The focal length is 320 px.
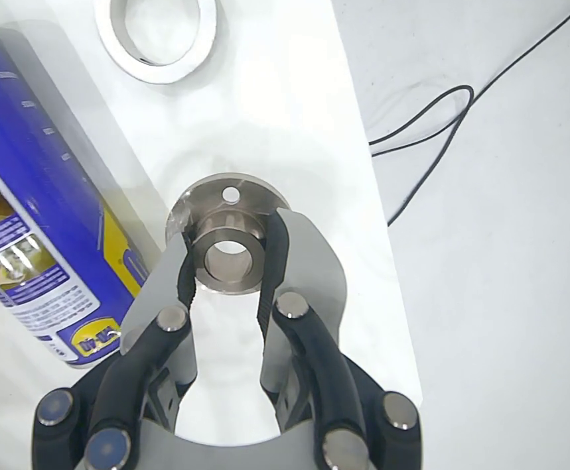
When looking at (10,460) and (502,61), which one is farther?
(502,61)

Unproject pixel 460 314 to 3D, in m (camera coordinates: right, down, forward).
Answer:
(0.492, 0.233, 0.982)

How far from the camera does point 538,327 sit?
1.009m

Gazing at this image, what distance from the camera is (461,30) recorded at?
642 millimetres

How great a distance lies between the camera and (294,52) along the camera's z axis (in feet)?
0.459

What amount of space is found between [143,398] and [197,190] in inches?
2.93

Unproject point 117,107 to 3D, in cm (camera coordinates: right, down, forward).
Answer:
(-8.2, -6.1, 14.7)

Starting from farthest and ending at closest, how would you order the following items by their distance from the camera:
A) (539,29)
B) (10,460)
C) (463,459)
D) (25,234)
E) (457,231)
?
1. (463,459)
2. (457,231)
3. (539,29)
4. (10,460)
5. (25,234)

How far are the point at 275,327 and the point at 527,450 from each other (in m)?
1.666

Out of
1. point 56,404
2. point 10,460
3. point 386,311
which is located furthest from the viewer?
point 10,460

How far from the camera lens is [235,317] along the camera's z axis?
0.723 ft

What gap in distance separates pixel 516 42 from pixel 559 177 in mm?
338

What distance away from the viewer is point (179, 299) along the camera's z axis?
9.4 cm

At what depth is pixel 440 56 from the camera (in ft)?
2.182

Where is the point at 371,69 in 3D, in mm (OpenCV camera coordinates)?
(176, -332, 669)

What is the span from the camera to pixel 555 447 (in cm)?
126.1

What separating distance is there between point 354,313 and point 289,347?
0.497ft

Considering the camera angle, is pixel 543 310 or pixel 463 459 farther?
pixel 463 459

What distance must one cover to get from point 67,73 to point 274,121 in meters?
0.103

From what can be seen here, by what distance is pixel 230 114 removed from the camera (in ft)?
0.500

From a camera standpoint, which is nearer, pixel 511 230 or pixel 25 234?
pixel 25 234

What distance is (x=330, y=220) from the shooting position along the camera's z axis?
185 millimetres

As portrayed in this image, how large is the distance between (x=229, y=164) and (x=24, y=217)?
0.094 metres
